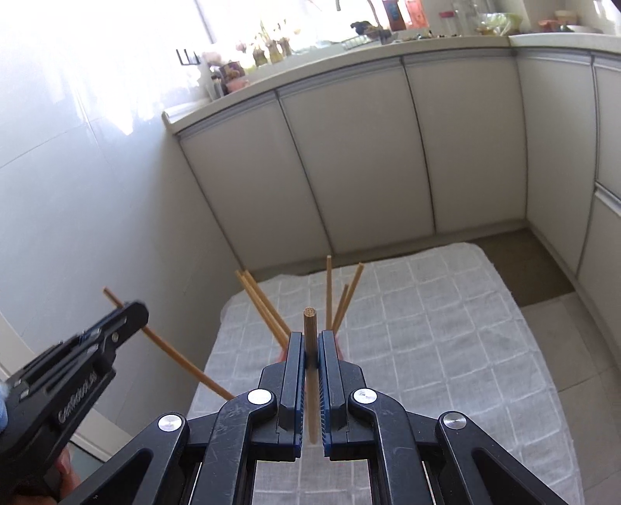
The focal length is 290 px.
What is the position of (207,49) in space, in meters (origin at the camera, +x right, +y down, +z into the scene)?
(-0.507, -1.036, 1.061)

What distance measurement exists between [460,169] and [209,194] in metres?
0.879

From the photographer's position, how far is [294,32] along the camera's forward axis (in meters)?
1.067

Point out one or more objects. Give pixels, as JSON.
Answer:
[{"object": "mostly hidden pink holder", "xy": [339, 349]}]

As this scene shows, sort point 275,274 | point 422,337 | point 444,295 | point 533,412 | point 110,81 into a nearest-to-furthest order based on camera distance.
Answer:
point 533,412, point 422,337, point 444,295, point 110,81, point 275,274

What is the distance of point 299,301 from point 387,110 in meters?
0.614

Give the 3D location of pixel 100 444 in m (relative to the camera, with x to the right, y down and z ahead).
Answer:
(-0.362, 0.313, 0.323)

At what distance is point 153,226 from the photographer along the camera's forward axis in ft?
2.408

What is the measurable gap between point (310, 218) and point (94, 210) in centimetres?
69.5

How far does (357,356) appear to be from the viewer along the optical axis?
1.460ft

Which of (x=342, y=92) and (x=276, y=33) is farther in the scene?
(x=276, y=33)

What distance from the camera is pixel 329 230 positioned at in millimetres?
1031

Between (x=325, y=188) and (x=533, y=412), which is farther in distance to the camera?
(x=325, y=188)

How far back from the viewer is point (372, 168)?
2.873 ft

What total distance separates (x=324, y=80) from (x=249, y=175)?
0.400 metres

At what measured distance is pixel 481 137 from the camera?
2.479 feet

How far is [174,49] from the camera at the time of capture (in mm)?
855

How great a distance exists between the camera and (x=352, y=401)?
0.064 m
